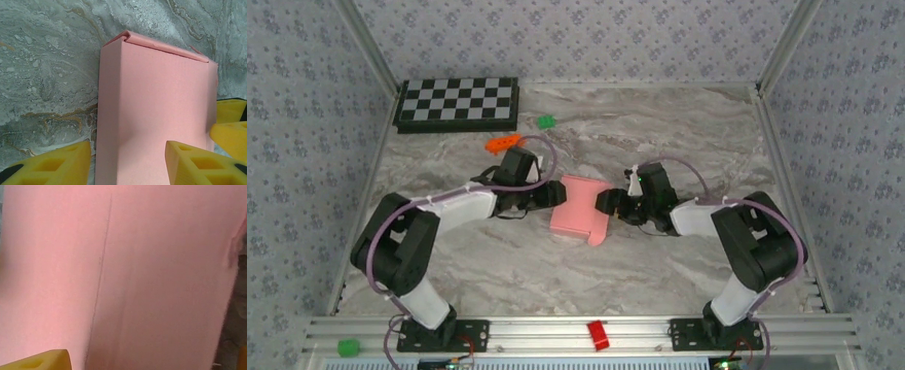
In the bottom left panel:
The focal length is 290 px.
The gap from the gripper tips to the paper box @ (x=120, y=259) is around 3.6 cm.
